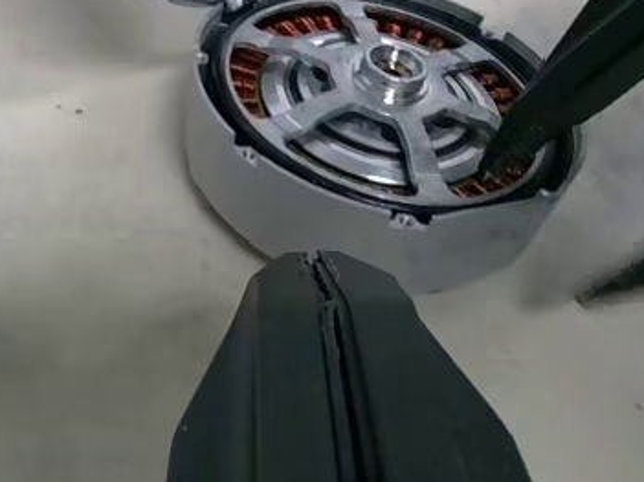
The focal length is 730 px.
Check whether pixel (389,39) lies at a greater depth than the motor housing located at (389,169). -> yes
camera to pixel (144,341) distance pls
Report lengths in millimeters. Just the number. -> 147
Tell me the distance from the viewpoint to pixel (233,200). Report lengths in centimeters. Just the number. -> 16.2
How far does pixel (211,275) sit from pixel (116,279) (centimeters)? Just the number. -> 2.1
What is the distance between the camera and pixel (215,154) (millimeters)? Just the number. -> 160
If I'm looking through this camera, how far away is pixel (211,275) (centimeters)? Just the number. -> 16.2
